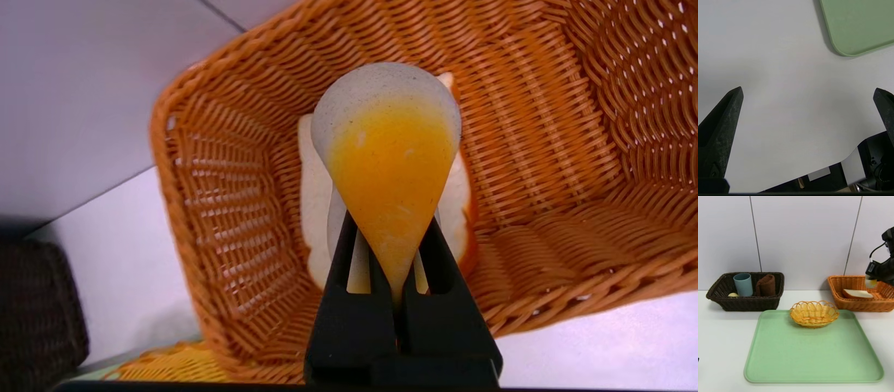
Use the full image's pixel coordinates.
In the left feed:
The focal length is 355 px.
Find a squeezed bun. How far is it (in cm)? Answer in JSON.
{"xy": [390, 158], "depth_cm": 8.4}
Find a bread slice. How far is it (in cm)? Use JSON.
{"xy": [313, 218], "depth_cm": 21.5}
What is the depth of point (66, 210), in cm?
37.5
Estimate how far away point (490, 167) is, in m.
0.233
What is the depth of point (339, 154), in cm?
8.8
